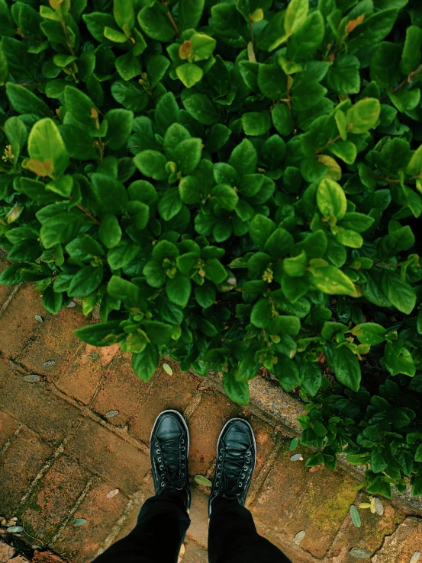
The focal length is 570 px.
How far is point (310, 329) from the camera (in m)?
0.934
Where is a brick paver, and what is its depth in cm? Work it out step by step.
Pixel: (109, 455)
Edge pixels: (75, 433), (143, 478)
Apparent size = sqrt((143 - 75)^2 + (478 - 433)^2) = 82 px
Physical size ≈ 20.9 cm
Depth = focal length * physical size / apparent size = 570 * 20.9 / 82 = 145.3 cm
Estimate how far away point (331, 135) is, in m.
0.811
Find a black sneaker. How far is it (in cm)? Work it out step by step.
Pixel: (170, 454)
Edge pixels: (167, 411), (186, 509)
Apparent size = sqrt((186 - 167)^2 + (509 - 411)^2) = 100 px
Physical size ≈ 25.0 cm
Depth = focal length * physical size / apparent size = 570 * 25.0 / 100 = 142.5 cm
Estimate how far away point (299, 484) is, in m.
1.405
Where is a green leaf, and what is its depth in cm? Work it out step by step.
Pixel: (48, 148)
Edge pixels: (38, 121), (58, 176)
Apparent size = sqrt((58 - 38)^2 + (176 - 121)^2) = 59 px
Physical size ≈ 7.9 cm
Depth = focal length * physical size / apparent size = 570 * 7.9 / 59 = 76.3 cm
